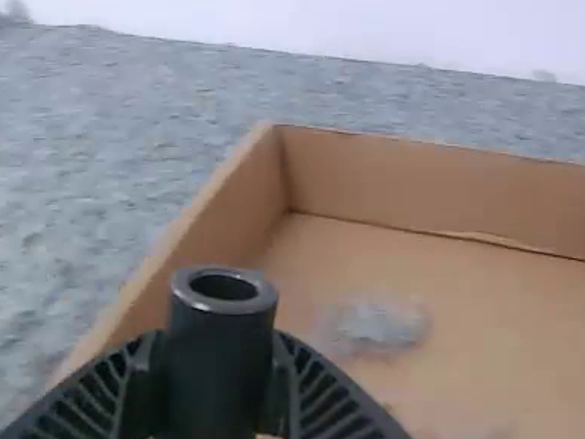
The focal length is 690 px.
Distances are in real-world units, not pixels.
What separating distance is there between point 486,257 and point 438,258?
18 mm

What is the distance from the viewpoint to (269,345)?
0.364 ft

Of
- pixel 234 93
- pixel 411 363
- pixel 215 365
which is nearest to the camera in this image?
pixel 215 365

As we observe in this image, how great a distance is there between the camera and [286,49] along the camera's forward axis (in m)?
0.419

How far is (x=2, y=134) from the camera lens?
32.9 centimetres

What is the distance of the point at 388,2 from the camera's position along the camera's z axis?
0.387m

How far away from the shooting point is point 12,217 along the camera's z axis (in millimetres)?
275

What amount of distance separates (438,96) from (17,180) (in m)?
0.216

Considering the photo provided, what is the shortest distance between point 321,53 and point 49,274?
0.231 meters

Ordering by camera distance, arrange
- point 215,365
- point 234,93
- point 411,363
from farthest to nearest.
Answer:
point 234,93, point 411,363, point 215,365

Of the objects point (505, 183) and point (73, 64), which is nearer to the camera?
point (505, 183)

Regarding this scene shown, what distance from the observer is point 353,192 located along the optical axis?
27.6cm

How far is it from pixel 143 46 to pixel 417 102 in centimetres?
16.6

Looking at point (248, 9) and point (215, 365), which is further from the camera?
point (248, 9)

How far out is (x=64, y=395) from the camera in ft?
0.320

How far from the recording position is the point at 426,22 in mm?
389

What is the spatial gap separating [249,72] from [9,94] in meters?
0.132

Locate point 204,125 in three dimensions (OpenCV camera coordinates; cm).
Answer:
(-4.3, -4.6, 33.5)

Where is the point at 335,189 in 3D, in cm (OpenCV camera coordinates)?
(1.7, -1.2, 27.8)

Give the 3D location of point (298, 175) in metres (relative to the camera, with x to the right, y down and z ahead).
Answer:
(0.002, -0.018, 0.277)

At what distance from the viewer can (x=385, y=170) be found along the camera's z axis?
0.268m

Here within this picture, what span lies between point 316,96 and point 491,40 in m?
0.104
